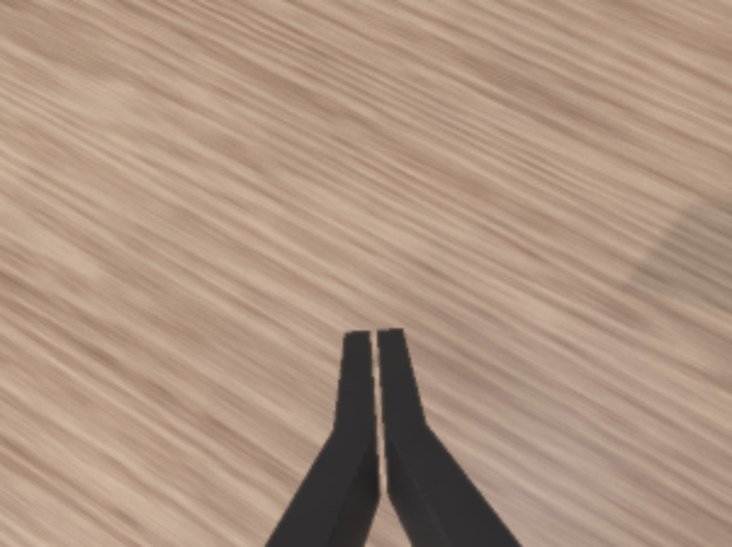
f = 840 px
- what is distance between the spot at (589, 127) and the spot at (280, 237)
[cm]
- The distance is about 8.0 centimeters.
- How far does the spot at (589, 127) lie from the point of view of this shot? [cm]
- That's 20.1 centimeters.
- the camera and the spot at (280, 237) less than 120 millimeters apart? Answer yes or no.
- No.
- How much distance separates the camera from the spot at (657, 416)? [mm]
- Approximately 186 millimeters.
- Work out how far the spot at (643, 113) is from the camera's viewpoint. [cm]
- 19.9 centimeters from the camera.
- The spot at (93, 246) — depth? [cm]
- It's roughly 22.1 centimeters from the lens.
